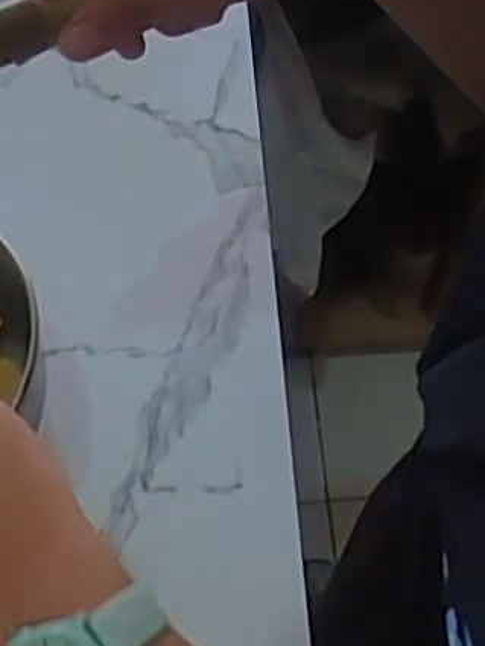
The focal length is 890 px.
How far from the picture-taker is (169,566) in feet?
1.497

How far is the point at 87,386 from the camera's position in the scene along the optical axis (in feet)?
1.641

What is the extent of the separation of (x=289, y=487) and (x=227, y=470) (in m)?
0.033

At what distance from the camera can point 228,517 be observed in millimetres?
471

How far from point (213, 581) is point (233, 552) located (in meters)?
0.017

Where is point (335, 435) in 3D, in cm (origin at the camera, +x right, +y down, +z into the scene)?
(13.4, 15.7, 130.7)

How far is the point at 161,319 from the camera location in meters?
0.515

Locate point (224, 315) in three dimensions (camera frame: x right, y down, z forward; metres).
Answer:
(-0.010, -0.005, 0.518)

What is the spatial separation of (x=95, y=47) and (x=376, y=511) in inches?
17.35

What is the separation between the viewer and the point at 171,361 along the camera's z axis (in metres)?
0.506

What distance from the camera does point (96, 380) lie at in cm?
50.1

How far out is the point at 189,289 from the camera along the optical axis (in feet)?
1.728

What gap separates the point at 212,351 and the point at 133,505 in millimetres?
93

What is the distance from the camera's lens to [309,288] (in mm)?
1014

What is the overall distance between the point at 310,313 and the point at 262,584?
31.34 inches

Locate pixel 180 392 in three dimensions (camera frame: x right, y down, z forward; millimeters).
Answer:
(-33, 37, 499)

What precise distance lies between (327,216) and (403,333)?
0.346 m

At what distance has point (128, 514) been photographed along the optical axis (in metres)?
0.467
